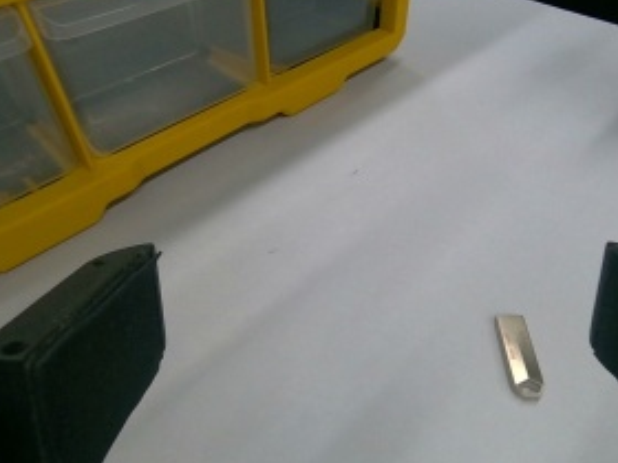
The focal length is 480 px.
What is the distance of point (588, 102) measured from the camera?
1.108 ft

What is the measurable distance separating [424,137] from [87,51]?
0.197 m

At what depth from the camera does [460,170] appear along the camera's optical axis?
11.17 inches

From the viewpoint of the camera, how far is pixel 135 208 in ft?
0.864

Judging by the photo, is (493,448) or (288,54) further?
(288,54)

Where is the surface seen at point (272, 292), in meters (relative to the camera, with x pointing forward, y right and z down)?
(0.222, -0.017, 0.028)

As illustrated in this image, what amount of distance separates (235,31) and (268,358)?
18.4cm

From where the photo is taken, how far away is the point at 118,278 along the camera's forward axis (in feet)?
0.262

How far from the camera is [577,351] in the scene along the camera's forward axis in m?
0.198

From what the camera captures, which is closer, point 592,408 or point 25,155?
point 592,408

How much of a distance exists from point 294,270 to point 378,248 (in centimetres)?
4.4

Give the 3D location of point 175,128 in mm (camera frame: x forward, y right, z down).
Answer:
(272, -75, -58)

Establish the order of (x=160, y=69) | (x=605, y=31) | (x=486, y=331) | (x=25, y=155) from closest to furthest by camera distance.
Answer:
1. (x=486, y=331)
2. (x=25, y=155)
3. (x=160, y=69)
4. (x=605, y=31)

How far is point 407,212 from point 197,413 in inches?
5.74

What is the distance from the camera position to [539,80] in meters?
0.360

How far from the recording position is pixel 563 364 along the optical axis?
0.194 m

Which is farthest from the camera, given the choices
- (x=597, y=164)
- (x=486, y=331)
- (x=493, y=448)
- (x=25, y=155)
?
(x=597, y=164)

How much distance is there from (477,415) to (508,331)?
41 millimetres

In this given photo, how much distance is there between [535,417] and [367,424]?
0.212 feet

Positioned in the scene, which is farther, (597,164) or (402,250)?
(597,164)

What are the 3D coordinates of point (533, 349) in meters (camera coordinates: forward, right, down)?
(0.197, 0.094, 0.050)

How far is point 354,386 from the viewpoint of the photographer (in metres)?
0.189

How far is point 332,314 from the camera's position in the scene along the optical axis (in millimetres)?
213
